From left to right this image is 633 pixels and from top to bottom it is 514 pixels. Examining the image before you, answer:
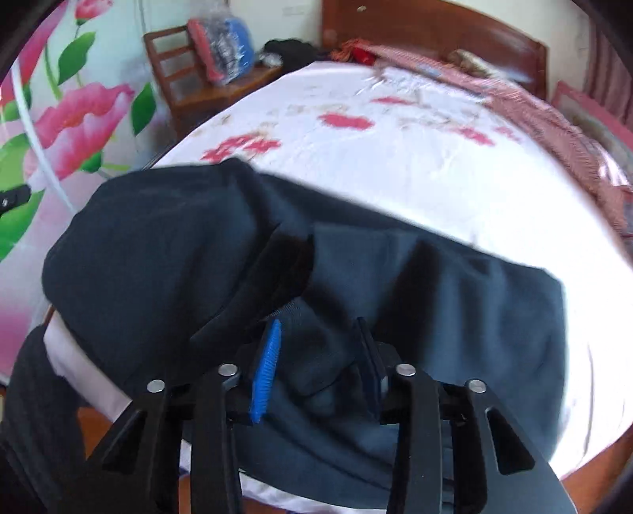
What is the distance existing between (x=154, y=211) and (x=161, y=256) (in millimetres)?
64

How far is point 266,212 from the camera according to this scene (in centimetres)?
20.6

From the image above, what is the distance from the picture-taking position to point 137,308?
0.162m

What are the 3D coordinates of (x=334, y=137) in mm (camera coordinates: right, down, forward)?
(28, -207, 357)

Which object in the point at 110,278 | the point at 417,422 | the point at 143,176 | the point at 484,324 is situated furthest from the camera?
the point at 143,176

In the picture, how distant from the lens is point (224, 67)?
84.2cm

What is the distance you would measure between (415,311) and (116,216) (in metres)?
0.296

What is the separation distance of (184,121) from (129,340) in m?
1.140

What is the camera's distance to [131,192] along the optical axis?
0.776ft

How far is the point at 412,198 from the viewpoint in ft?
0.861

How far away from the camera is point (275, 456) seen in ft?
0.361

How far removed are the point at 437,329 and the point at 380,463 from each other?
89 millimetres

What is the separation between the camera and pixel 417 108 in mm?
490

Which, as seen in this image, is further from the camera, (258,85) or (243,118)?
(258,85)

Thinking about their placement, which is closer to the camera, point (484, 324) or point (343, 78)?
point (484, 324)

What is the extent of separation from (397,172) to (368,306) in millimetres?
223

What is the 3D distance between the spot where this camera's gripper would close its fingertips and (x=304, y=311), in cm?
1.9

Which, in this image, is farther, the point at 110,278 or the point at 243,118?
the point at 243,118

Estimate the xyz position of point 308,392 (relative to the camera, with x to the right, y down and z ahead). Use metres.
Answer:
(-0.005, 0.073, 0.128)

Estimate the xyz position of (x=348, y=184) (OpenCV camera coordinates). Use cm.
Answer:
(3.6, -9.5, 27.6)

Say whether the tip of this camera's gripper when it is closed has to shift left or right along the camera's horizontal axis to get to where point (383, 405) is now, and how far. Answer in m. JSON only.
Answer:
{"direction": "right", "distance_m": 0.019}

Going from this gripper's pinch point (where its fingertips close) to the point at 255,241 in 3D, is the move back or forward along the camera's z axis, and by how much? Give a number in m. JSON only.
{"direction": "forward", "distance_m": 0.061}

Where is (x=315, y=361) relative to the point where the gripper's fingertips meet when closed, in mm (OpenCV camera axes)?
(-2, 18, 3)

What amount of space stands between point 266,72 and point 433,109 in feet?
3.298

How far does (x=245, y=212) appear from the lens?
8.14 inches

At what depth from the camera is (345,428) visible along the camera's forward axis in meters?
0.117

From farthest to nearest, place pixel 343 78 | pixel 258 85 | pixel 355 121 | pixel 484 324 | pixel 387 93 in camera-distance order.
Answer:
pixel 258 85
pixel 343 78
pixel 387 93
pixel 355 121
pixel 484 324
